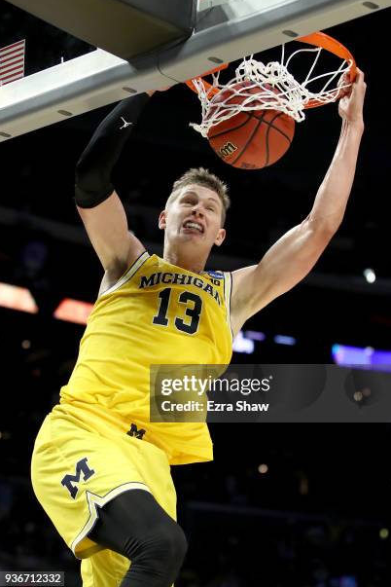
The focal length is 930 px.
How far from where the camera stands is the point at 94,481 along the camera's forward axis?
3.45 meters

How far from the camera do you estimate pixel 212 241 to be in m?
4.50

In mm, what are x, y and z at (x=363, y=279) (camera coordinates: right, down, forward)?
(3082, -250, 17047)

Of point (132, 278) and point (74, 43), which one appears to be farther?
point (132, 278)

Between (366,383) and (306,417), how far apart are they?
65.5 inches

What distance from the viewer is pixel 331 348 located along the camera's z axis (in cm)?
1680

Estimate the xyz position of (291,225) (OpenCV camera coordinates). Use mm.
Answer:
(1616, -1148, 15649)

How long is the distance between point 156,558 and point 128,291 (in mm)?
1327

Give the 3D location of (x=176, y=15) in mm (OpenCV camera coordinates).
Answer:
(-65, -947, 3159)

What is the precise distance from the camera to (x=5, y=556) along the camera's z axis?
1203cm

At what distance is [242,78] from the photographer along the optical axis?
4.23 metres

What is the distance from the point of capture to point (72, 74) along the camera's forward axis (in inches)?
138

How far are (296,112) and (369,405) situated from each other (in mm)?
12077

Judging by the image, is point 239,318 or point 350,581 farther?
point 350,581

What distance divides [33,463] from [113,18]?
1.81 m

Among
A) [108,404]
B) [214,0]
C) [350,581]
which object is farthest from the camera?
[350,581]

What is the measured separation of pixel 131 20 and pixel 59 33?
1.60ft

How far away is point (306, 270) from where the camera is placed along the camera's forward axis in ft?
14.4

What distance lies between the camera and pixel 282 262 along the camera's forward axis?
4379 mm

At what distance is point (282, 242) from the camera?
4418mm

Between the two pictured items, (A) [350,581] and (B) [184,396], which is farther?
(A) [350,581]

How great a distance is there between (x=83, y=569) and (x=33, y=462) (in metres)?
0.49

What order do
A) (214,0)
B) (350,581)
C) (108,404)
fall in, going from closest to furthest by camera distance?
(214,0) < (108,404) < (350,581)
